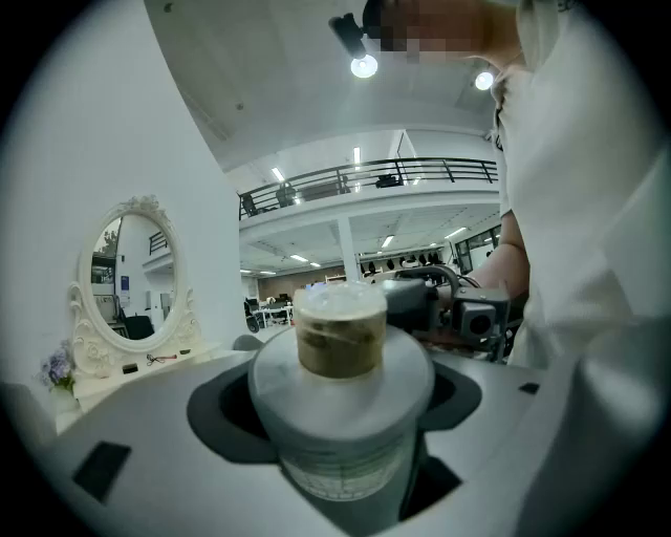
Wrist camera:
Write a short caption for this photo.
Tan and clear round object near a white mirror
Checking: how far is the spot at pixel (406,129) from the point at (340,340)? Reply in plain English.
Around 518 cm, point to point.
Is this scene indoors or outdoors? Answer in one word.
Indoors
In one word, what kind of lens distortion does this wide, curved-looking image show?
Fisheye
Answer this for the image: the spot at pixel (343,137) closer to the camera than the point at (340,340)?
Nope
